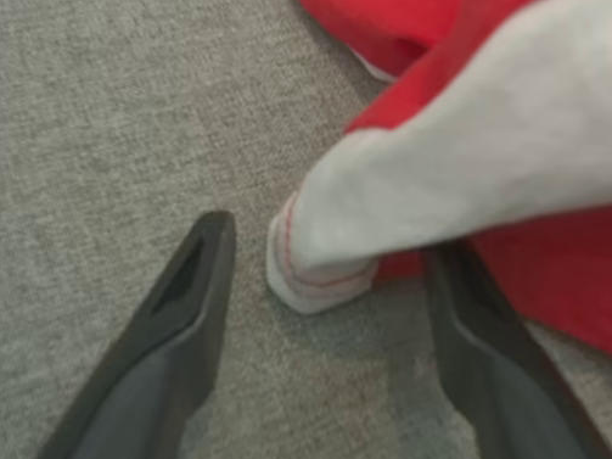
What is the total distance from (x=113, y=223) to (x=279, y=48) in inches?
2.07

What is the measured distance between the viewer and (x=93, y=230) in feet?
0.326

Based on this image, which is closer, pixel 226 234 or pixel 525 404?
pixel 525 404

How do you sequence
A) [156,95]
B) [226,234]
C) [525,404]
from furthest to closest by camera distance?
[156,95], [226,234], [525,404]

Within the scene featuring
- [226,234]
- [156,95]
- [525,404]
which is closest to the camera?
[525,404]

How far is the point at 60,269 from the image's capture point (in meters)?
0.095

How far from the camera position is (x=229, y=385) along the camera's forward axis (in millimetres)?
94

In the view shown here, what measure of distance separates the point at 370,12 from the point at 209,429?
8.4 centimetres

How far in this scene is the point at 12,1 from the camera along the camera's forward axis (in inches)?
4.59

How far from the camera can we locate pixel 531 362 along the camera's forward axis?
0.076 m

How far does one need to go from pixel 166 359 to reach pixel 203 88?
6.2cm

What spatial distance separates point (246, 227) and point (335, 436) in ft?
0.125

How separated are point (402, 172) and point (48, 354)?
0.196ft

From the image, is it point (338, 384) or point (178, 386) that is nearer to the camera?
point (178, 386)

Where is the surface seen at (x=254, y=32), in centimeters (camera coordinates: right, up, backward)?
(-1.1, 4.2, -12.6)

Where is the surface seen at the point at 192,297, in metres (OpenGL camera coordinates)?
(-0.015, -0.009, -0.081)

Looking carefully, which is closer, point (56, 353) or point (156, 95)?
point (56, 353)

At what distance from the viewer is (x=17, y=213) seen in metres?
0.098

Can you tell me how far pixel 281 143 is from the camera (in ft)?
0.377

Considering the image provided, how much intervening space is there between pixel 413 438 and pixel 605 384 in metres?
0.040

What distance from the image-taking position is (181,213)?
104 millimetres

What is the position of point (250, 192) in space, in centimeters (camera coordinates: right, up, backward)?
(-1.0, 0.7, -10.9)

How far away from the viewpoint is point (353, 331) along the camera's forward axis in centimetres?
10.3
